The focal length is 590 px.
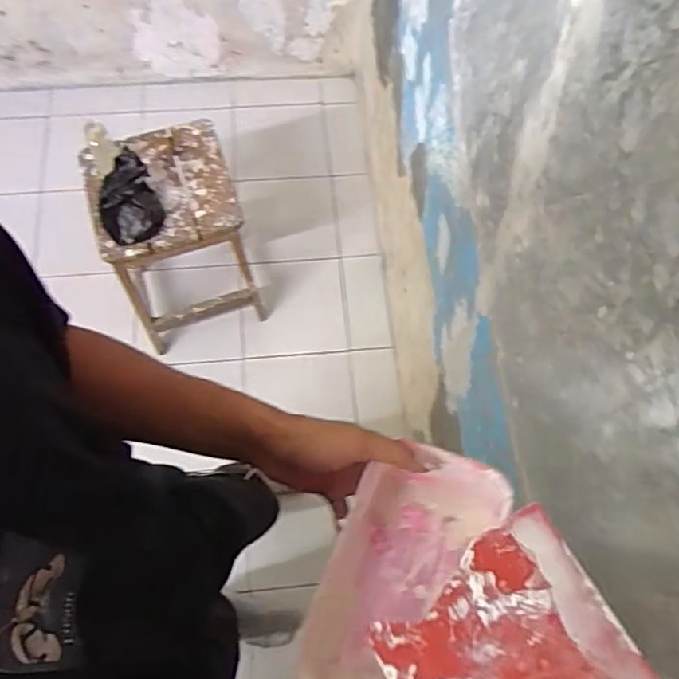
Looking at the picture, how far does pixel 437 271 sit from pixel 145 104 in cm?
146.0

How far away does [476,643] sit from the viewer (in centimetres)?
27.3

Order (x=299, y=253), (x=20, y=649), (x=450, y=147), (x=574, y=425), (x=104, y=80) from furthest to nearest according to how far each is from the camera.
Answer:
1. (x=104, y=80)
2. (x=299, y=253)
3. (x=450, y=147)
4. (x=574, y=425)
5. (x=20, y=649)

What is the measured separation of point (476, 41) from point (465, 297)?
362 mm

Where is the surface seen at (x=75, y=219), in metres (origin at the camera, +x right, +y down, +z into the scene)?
(-0.784, -0.356, 1.757)

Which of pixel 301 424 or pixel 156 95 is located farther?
pixel 156 95

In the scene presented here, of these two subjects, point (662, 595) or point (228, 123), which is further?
point (228, 123)

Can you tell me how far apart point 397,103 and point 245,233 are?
0.703 m

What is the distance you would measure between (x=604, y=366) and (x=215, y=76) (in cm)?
188.6

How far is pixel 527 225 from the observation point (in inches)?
26.00

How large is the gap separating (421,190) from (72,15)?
4.442ft

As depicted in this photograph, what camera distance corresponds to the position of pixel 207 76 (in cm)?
202.7

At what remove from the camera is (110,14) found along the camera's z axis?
5.949ft

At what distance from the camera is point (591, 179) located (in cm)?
51.0

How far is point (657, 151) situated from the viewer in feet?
1.400

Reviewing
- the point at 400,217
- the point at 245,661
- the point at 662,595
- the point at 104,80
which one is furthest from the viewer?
the point at 104,80

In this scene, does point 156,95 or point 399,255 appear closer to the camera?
point 399,255

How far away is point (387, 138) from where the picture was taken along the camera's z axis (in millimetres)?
1754

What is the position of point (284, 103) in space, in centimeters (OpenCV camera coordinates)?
(-18.7, -81.1, 203.2)

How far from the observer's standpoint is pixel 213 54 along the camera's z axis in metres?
1.957

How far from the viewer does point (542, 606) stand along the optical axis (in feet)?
0.922

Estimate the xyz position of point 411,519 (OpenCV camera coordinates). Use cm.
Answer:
(6.1, 15.1, 49.7)

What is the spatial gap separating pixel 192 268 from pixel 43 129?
2.778 ft
